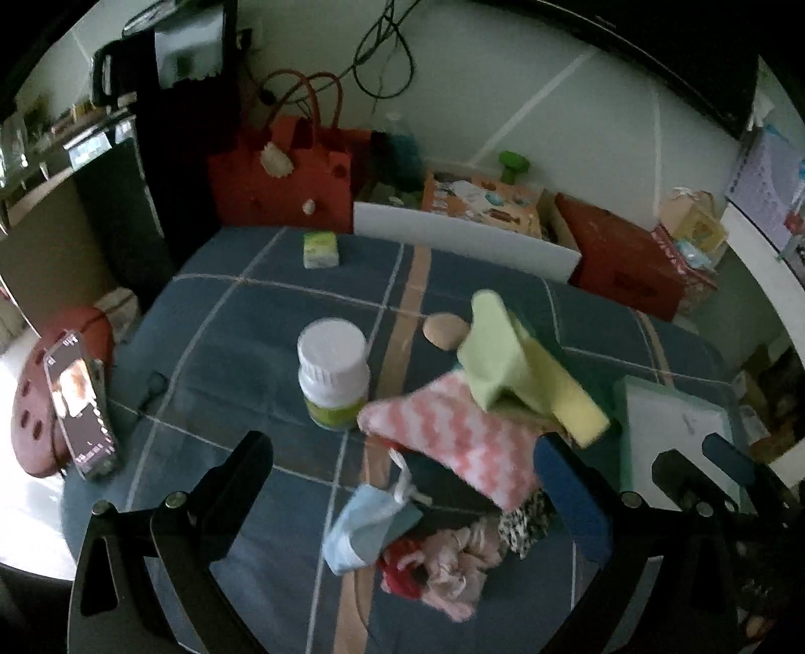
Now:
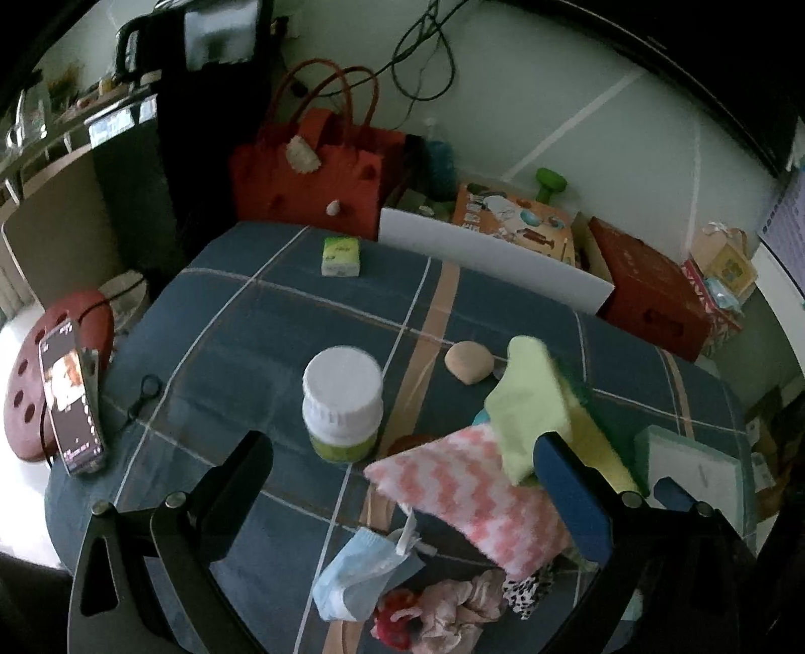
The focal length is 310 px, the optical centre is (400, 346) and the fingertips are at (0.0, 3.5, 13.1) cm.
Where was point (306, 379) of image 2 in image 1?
[300, 348]
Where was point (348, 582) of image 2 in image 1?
[353, 528]
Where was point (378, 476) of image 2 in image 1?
[368, 414]
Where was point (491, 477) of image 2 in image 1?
[465, 409]
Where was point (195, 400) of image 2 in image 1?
[199, 389]
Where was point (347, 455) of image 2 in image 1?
[342, 418]
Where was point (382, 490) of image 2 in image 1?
[373, 427]
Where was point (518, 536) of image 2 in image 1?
[499, 464]
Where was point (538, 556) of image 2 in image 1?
[521, 484]
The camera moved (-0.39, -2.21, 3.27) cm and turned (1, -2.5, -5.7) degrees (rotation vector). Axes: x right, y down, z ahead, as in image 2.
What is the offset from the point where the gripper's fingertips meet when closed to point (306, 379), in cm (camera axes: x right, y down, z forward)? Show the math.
Same point in image 1: (300, 348)
Lens distortion: small
Without the rotation = (300, 348) rotated by (-1, 2.5, 5.7) degrees = (315, 344)
Shift in y = 344 − 379 = -35 px
Pixels from centre = 344 − 346 = -2 px
Depth = (focal length × move down − pixels from centre × move ahead) / shift = (310 × (-2.21) − (-2) × 3.27) / (-35) = (-685.1 − (-6.54)) / (-35) = -678.56 / (-35) = 19.4 cm
Right of the camera ≈ -6.1 cm
Down from the camera ≈ 2.2 cm
From the fingertips = (right, down, depth) − fingertips = (-6.1, 2.2, 19.4) − (0.0, 3.5, 13.1) = (-6.1, -1.3, 6.3) cm
Would the fingertips close on that exact spot? no
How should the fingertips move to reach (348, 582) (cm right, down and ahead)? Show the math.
Same point in image 1: (353, 528)
Lens distortion: too large to triangulate
Depth ≈ 14.4 cm
Right of the camera ≈ -3.1 cm
Down from the camera ≈ 14.1 cm
From the fingertips = (right, down, depth) − fingertips = (-3.1, 14.1, 14.4) − (0.0, 3.5, 13.1) = (-3.1, 10.6, 1.3) cm
Would the fingertips close on that exact spot? no
